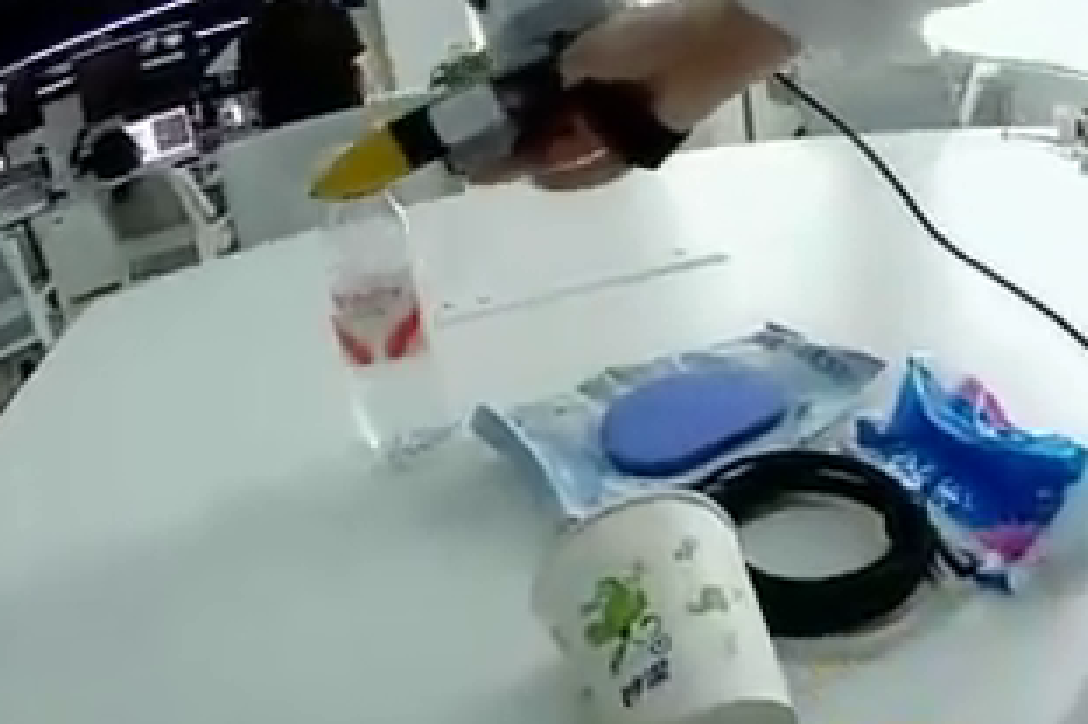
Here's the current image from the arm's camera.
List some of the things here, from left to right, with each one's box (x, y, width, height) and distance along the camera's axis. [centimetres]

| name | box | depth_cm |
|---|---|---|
| gray mesh chair | [112, 164, 122, 112] | 265.1 |
| computer monitor | [126, 108, 70, 53] | 312.2 |
| clear plastic bottle | [322, 192, 129, 270] | 39.4 |
| light blue plastic packet | [472, 325, 413, 193] | 38.1 |
| blue oval object | [598, 367, 189, 109] | 37.3 |
| black cable coil | [700, 451, 252, 189] | 31.6 |

